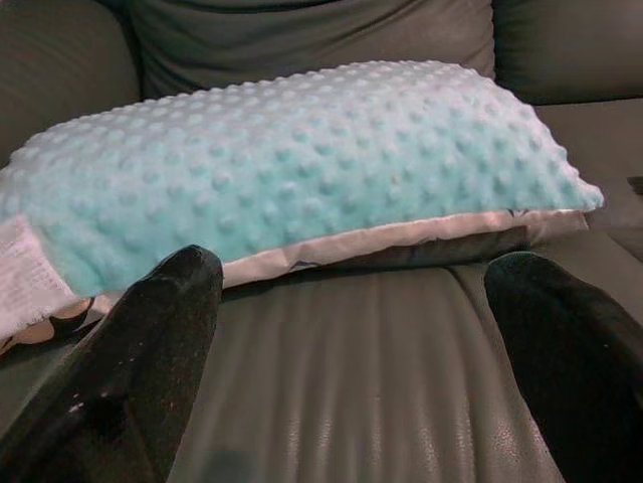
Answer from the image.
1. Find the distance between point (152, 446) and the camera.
~0.064 meters.
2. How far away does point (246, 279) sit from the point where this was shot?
~0.280 meters.
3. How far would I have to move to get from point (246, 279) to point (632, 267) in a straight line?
~0.277 meters.
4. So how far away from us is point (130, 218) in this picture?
~0.248 meters.
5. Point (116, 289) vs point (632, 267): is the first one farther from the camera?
Nope.
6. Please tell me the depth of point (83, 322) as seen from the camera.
~0.247 meters.
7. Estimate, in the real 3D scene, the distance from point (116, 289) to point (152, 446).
~0.205 meters.
